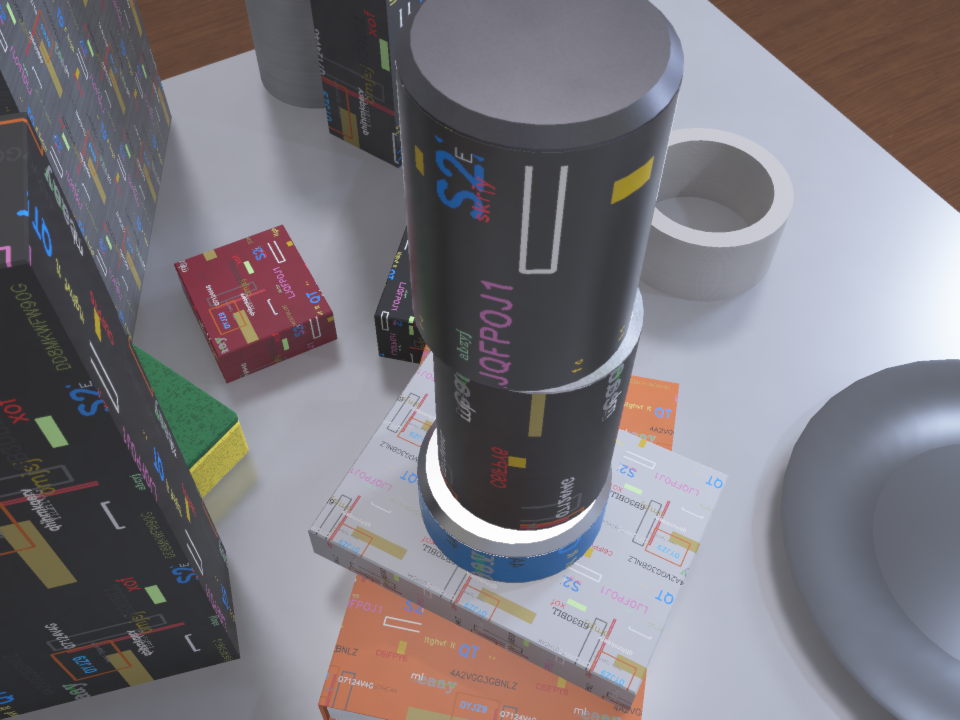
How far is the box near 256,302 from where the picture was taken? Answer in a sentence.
The distance from the camera to the box near 256,302 comes out to 22.1 in.
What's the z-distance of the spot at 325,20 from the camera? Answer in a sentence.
The distance from the camera to the spot at 325,20 comes out to 23.7 in.
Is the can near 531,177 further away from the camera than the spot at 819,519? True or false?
False.
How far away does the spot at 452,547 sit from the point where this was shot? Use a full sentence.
In camera coordinates, the spot at 452,547 has a depth of 16.9 in.
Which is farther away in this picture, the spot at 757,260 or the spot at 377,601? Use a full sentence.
Between the spot at 757,260 and the spot at 377,601, the one lying at greater depth is the spot at 757,260.
